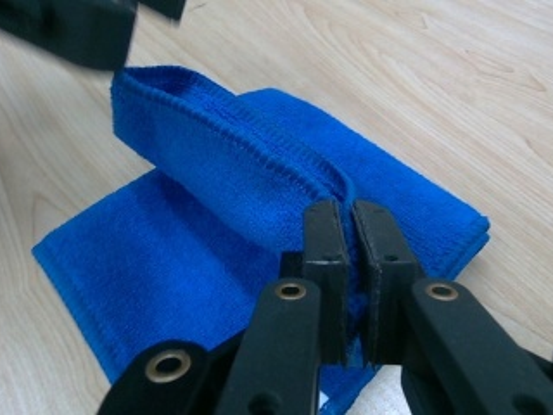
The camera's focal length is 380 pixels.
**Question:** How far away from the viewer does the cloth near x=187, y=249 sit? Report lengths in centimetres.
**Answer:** Its depth is about 17.4cm.

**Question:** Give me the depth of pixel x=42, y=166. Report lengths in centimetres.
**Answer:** Depth: 23.0cm.

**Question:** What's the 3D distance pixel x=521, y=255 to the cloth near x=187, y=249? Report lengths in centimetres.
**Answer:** The distance is about 15.6cm.

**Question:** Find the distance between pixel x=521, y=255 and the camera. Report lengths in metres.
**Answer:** Close to 0.168m.

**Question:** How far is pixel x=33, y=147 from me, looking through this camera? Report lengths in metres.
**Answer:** Around 0.240m.

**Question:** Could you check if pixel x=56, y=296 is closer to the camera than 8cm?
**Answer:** No.

